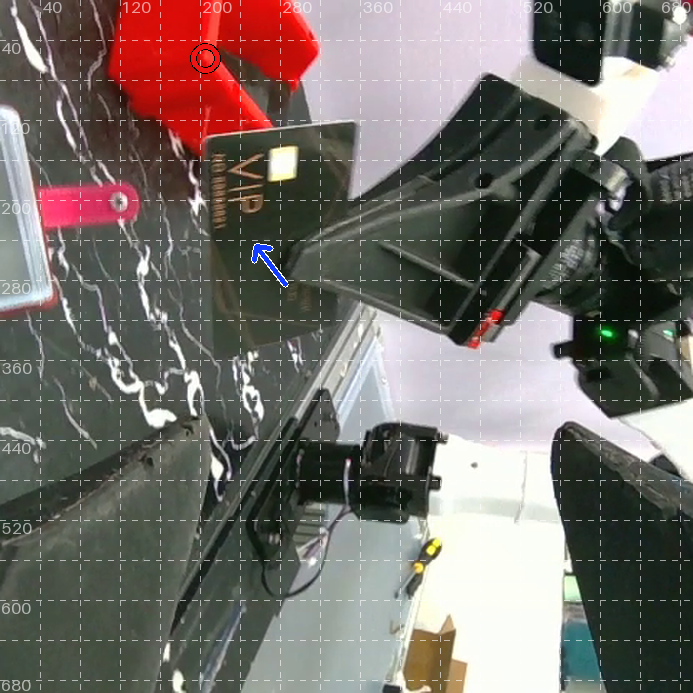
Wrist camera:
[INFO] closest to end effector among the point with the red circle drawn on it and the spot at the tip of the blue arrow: the spot at the tip of the blue arrow
